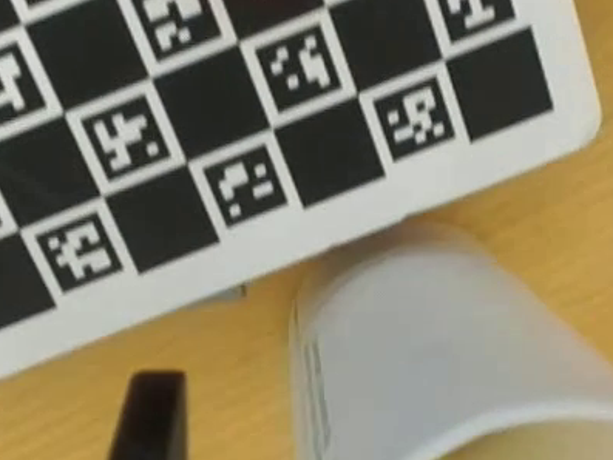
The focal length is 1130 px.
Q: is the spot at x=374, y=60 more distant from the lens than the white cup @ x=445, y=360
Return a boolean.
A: true
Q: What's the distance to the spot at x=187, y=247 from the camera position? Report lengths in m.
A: 0.252
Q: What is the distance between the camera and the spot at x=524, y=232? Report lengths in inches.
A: 11.3
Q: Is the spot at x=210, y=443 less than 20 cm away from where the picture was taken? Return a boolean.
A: false
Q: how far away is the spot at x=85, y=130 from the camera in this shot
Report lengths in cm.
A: 24.0
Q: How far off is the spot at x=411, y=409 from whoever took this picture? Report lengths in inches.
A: 7.4
